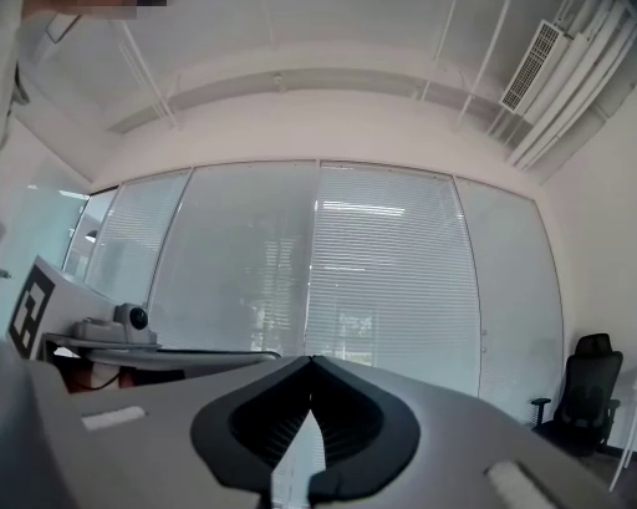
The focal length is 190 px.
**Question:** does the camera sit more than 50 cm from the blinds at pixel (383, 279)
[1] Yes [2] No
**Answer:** 1

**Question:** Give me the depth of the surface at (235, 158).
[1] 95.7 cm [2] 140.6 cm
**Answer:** 2

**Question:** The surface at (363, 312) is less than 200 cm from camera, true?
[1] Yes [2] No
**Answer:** 1

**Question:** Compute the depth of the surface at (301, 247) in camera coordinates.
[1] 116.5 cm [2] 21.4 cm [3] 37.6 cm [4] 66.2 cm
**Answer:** 1

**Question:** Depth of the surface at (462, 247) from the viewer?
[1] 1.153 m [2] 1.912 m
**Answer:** 1

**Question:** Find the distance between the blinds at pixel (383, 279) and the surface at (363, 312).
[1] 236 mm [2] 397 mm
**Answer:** 1

